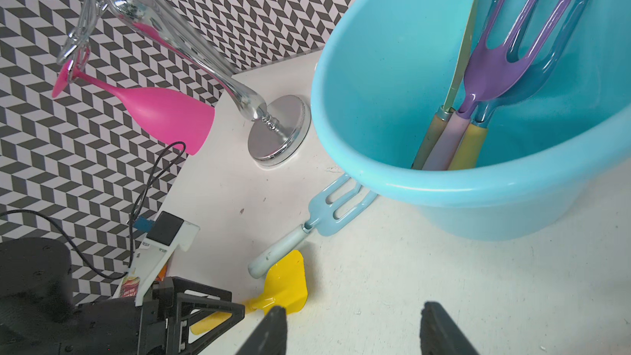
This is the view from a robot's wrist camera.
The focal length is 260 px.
The light blue bucket seen at 468,188 — left of the gripper or not? Yes or no?
Answer:
No.
The green trowel seen at 465,44, relative to the gripper: left side or right side?
Answer:
Right.
In the photo, does the blue rake seen at 564,39 appear to the left of the hand? Yes or no?
Answer:
No.
Please say whether the purple rake seen at 497,64 lies to the right of the robot's hand. Yes or no?
Answer:
Yes.
How far forward along the gripper's pointing direction does the purple rake seen at 497,64 sit relative to the gripper's fingertips, in cm?
Answer:
16.8 cm.
